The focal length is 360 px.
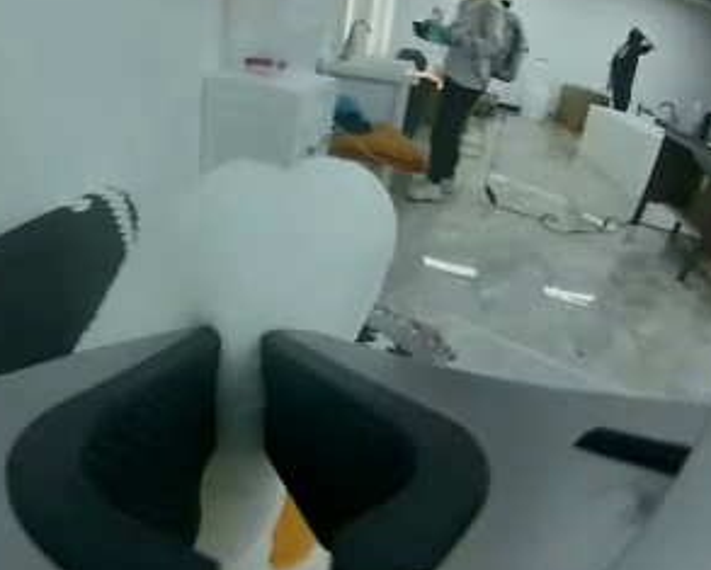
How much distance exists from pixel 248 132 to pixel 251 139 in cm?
2.1

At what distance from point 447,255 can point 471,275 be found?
0.577 feet

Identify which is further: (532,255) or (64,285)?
(532,255)

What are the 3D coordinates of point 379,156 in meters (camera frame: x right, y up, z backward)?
(0.120, 0.528, -1.533)

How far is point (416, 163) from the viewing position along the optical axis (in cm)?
163.6

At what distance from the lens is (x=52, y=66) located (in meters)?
0.363

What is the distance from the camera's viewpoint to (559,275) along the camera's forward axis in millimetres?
2096

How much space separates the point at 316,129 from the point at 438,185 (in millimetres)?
1899

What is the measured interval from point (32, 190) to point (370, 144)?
1.285 m

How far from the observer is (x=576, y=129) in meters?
5.798

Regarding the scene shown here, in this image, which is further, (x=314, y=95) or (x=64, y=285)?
(x=314, y=95)

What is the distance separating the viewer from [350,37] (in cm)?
209.3

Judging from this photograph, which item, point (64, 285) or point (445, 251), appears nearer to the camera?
point (64, 285)

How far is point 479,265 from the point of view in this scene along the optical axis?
202.6cm

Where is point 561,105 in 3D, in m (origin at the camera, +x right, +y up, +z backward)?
(3.674, 2.688, -5.778)

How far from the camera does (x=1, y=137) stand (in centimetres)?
33.7

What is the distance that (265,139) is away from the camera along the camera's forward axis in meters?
0.855

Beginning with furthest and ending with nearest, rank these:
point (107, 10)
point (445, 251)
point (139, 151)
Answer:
point (445, 251) > point (139, 151) > point (107, 10)

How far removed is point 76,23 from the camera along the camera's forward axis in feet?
1.193

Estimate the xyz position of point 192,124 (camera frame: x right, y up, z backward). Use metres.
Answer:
(-0.414, 0.404, -0.829)

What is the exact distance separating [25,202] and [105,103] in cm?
24.3

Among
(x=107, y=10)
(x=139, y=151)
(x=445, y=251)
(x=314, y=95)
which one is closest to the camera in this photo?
(x=107, y=10)

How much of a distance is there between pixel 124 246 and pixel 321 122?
2.072 ft
